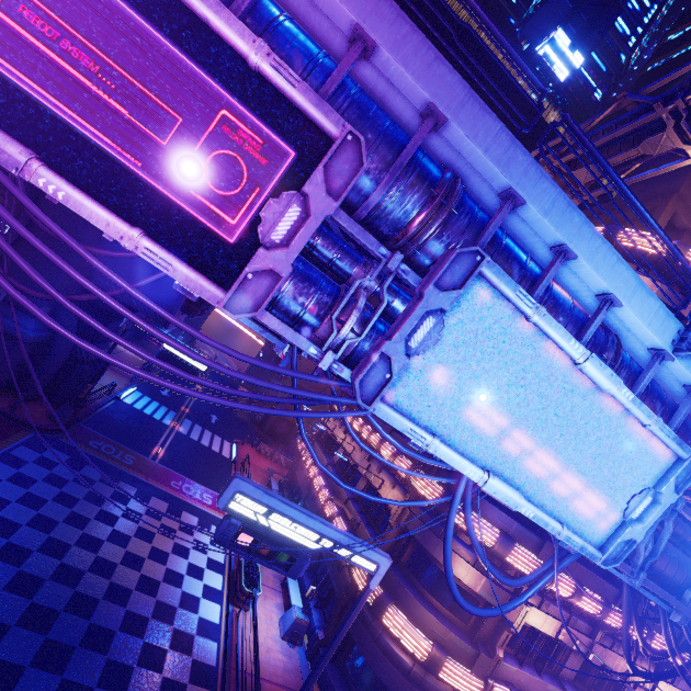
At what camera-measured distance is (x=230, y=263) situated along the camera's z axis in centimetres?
498

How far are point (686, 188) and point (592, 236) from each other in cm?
1603

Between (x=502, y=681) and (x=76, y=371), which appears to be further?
(x=76, y=371)

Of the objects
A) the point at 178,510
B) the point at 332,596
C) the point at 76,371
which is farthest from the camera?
the point at 76,371

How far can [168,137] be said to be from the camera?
4514 millimetres

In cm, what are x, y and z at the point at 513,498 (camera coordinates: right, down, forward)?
(316, 287, 657)

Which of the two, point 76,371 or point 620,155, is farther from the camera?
point 76,371

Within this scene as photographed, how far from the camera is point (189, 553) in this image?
16.9m

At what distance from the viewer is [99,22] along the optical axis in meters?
4.14

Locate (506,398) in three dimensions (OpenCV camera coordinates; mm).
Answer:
(2882, 957, 6289)

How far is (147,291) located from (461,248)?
20.7m

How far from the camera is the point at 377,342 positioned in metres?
5.77

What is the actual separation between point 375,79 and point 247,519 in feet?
32.5

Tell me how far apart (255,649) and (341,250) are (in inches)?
554

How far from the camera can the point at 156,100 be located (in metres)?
4.41

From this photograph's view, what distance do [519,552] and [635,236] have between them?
13.7m

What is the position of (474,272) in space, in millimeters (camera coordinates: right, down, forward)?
(2007, -1133, 5469)

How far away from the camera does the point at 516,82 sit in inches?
240

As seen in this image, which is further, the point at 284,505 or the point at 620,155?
the point at 620,155

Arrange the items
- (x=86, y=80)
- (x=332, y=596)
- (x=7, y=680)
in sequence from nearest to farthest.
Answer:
(x=86, y=80) < (x=7, y=680) < (x=332, y=596)

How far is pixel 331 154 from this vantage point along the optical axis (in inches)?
186

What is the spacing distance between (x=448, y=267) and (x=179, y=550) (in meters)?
18.3

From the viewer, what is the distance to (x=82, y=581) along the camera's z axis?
12.3 metres
